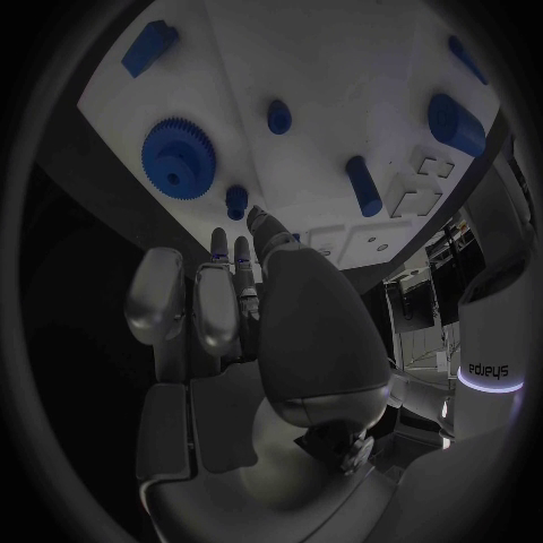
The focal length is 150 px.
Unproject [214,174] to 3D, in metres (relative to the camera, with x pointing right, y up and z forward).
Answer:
(-0.047, 0.069, 0.119)

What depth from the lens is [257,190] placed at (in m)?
0.14

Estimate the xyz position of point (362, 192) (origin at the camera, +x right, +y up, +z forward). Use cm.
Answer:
(6.7, 4.5, 9.0)

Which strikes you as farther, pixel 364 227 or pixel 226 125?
pixel 364 227

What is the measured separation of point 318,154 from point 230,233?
0.14 m

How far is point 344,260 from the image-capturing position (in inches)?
11.11

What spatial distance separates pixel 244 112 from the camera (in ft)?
0.24

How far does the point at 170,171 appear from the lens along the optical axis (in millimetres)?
88

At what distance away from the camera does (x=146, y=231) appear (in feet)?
0.57

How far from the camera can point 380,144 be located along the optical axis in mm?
84

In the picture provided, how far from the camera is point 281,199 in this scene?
143 mm

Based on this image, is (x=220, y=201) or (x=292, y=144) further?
(x=220, y=201)

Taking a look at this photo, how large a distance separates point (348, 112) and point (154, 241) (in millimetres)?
266

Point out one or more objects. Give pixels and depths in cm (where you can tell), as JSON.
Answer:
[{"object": "short blue cylinder", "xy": [362, 184], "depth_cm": 9.0}, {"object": "small blue peg", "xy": [235, 203], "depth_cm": 12.8}, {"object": "larger blue cylinder", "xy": [456, 123]}, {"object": "blue gear", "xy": [180, 154], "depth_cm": 8.4}]

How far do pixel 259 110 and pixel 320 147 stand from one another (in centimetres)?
4.9

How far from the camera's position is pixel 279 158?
10.2cm

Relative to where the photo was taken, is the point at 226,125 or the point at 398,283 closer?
the point at 226,125

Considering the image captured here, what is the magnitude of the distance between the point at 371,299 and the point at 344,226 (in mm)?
1393
